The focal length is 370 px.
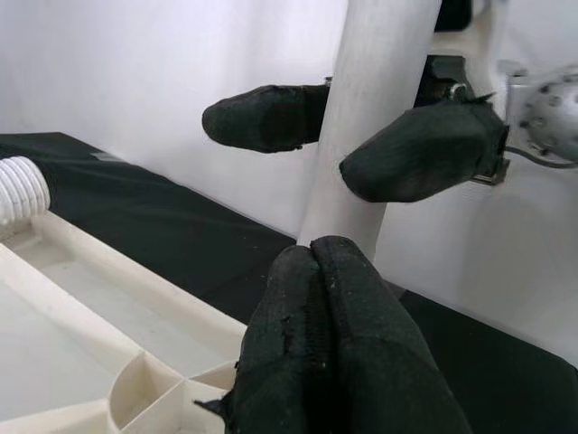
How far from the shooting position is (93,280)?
0.981 feet

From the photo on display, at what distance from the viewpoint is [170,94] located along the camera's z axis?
536 mm

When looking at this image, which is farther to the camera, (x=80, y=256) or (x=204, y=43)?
(x=204, y=43)

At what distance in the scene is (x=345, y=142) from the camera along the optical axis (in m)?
0.147

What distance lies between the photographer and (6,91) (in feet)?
2.665

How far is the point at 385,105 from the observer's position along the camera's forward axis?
0.456ft

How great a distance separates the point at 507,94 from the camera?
0.720 feet

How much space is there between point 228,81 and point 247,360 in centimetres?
46.4

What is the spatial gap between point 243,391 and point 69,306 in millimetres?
218

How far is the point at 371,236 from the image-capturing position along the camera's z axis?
0.150 metres

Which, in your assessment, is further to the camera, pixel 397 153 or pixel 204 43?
pixel 204 43

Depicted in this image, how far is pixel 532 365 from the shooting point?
0.344m

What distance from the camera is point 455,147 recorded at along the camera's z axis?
0.113 m

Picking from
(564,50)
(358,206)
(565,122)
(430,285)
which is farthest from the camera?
(430,285)

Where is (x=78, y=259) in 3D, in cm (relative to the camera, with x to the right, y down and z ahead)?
(-18.2, 3.4, 31.4)

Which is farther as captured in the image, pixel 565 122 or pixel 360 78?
pixel 565 122

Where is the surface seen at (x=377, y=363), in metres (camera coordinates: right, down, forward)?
(0.015, 0.024, 0.060)

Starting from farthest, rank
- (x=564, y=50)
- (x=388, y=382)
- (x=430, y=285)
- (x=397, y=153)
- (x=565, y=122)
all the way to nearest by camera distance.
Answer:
(x=430, y=285), (x=564, y=50), (x=565, y=122), (x=397, y=153), (x=388, y=382)

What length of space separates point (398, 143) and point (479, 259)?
1.063ft

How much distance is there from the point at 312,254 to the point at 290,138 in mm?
78

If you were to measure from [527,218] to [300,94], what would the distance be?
29.9 centimetres

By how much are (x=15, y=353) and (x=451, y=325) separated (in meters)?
0.366

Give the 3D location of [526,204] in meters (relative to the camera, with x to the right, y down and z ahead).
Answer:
(0.226, -0.015, 0.340)
